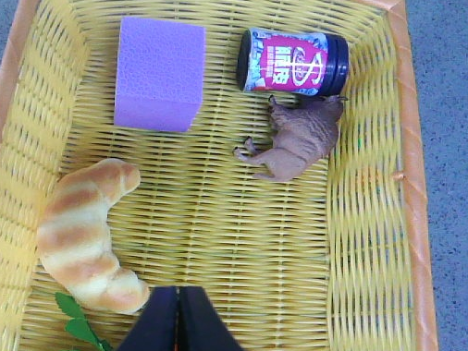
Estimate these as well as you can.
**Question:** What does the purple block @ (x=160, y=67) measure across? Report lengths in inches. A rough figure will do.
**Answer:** 2

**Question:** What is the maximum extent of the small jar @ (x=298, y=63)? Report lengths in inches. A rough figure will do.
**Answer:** 3

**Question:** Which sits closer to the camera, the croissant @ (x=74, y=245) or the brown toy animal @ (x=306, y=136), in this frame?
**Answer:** croissant

